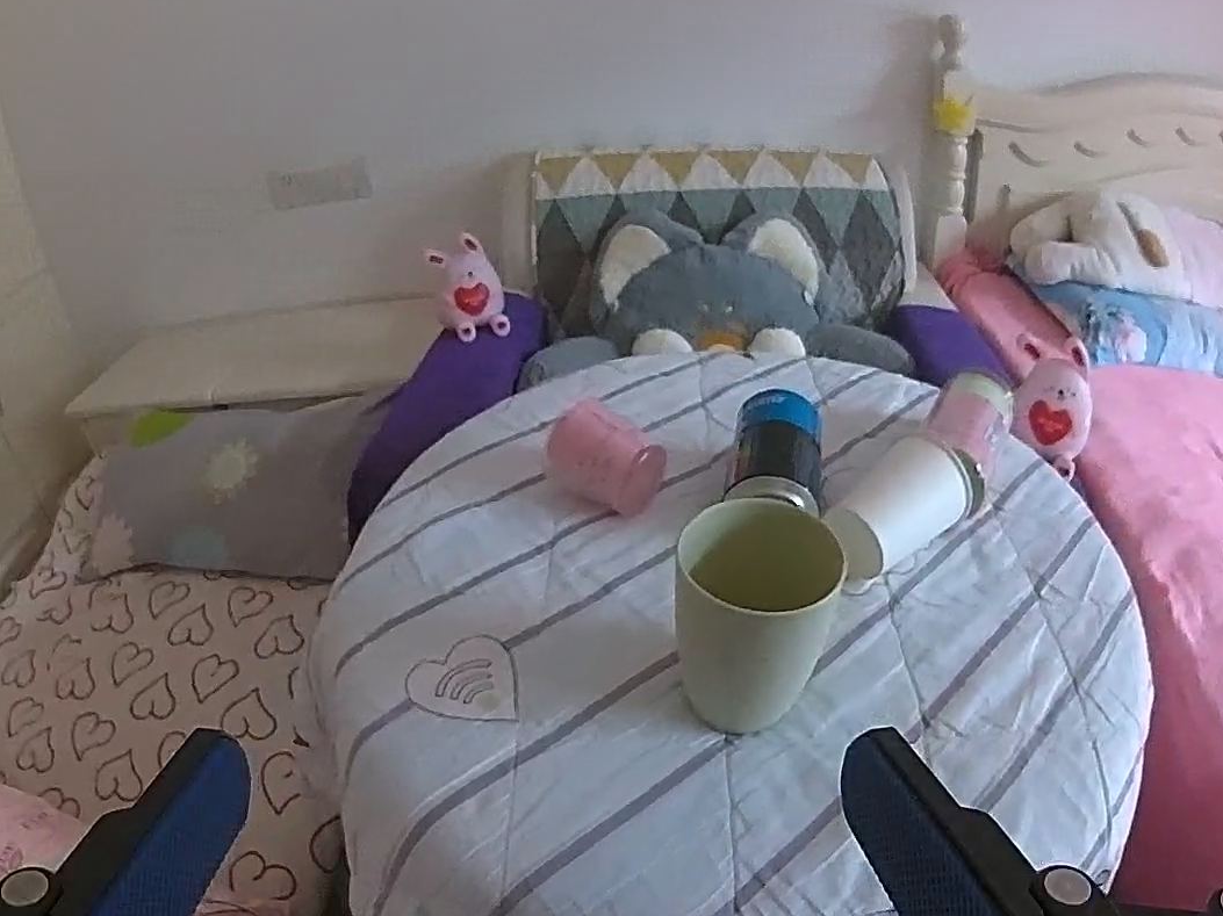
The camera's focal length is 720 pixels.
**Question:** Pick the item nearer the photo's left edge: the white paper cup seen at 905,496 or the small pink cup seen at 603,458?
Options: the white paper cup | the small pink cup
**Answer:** the small pink cup

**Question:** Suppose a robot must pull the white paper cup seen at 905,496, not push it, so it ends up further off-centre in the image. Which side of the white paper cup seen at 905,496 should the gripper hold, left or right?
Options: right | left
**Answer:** right

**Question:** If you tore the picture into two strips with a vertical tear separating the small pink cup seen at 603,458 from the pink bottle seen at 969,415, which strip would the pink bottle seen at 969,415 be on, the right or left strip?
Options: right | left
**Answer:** right

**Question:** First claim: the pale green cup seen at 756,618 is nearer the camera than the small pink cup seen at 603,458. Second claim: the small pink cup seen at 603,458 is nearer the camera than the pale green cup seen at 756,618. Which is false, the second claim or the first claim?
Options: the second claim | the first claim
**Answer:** the second claim

